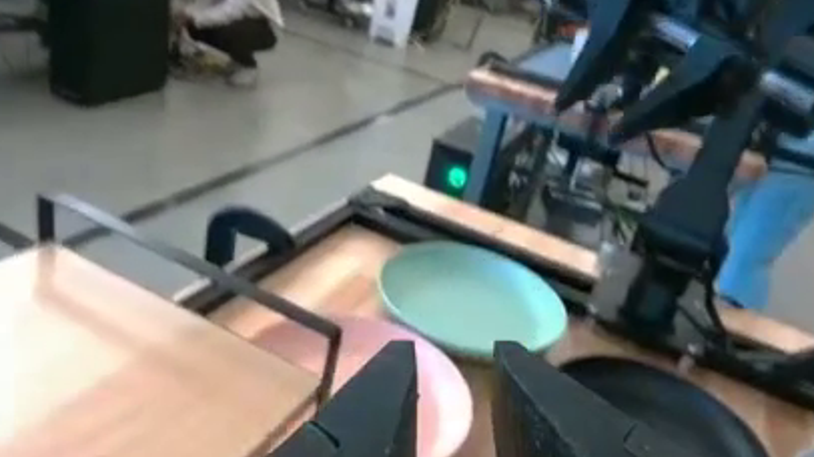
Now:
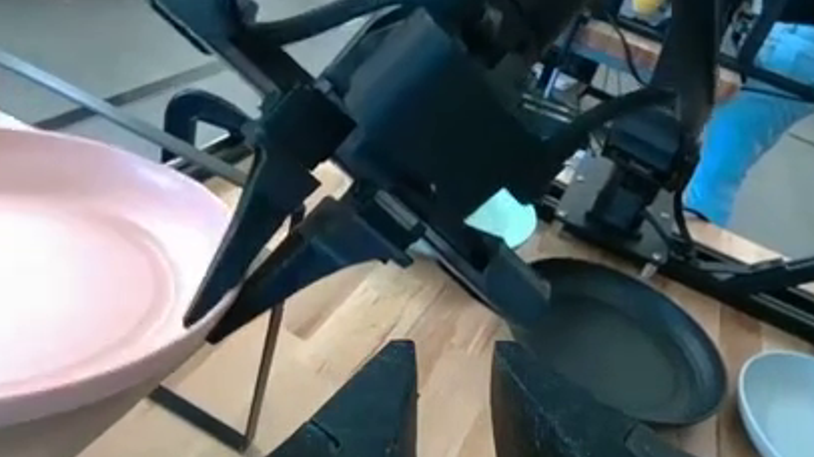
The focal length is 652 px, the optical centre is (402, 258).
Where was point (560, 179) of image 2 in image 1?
[589, 273]
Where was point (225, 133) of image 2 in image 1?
[261, 244]
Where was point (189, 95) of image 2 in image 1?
[230, 212]
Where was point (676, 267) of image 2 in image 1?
[714, 358]
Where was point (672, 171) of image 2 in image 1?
[702, 260]
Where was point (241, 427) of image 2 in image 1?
out of view
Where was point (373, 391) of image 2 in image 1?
on the gripper
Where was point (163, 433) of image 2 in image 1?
out of view
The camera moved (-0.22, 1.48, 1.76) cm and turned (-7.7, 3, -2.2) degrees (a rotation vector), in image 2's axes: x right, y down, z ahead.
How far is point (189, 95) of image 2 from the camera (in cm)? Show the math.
Same point in image 1: (230, 212)
Lens distortion: small
Without the rotation = (230, 212) rotated by (7.7, -3, 2.2) degrees = (193, 114)
Disparity in y = 114 - 95 = 19 px
Pixels from centre = 114 - 258 = -144 px
Depth = (focal length * move down - pixels from centre * move ahead) / disparity = (652 * 1.48 - (-144) * 1.76) / 19 = (964.96 - (-253.44)) / 19 = 1218.4 / 19 = 64.1 cm
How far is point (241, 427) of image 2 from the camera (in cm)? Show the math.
Same point in image 1: out of view, so can't triangulate
Estimated depth ≈ 41.1 cm
